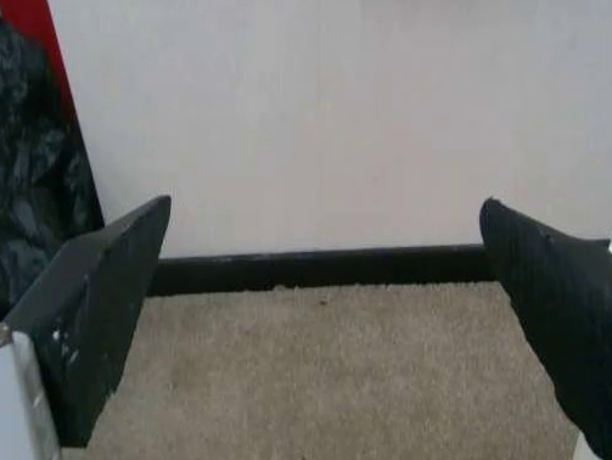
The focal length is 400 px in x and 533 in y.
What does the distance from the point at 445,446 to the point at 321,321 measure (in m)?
0.21

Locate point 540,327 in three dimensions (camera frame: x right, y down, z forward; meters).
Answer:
(0.058, 0.018, 0.100)

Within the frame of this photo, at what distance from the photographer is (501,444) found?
1.513ft

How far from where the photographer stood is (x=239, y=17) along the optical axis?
478mm

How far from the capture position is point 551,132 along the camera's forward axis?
1.786 ft

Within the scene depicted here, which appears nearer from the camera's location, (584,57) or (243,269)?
(584,57)

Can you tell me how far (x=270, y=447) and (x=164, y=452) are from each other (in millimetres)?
127

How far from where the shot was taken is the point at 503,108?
0.53m

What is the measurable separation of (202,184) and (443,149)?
34.7cm

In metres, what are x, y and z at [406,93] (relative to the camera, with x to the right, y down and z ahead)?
(0.133, -0.136, 0.520)

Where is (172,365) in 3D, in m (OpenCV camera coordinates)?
(-0.190, 0.144, 0.558)

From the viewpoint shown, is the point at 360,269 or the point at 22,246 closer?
the point at 22,246

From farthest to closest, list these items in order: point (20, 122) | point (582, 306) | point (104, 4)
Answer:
point (20, 122) > point (104, 4) > point (582, 306)

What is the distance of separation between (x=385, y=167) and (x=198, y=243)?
0.30 meters

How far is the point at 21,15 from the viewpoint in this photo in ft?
1.91

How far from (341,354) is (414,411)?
0.11m

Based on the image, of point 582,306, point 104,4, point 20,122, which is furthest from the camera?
point 20,122

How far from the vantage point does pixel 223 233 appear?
2.000 ft

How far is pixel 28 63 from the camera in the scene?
0.54 metres

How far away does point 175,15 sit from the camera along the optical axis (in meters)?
0.47

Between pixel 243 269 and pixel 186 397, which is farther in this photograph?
pixel 243 269

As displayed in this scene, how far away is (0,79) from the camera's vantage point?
520 mm
